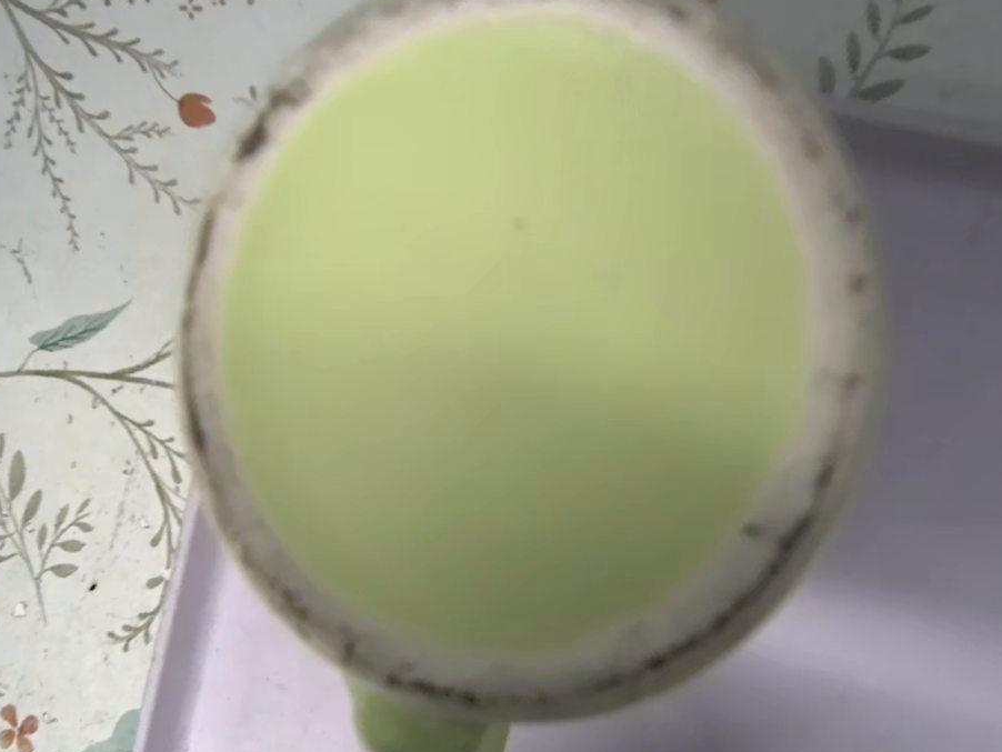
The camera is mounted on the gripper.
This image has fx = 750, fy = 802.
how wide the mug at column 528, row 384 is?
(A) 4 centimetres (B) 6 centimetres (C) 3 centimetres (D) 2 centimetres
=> B
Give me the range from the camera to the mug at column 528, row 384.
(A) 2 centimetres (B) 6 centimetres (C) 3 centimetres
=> B
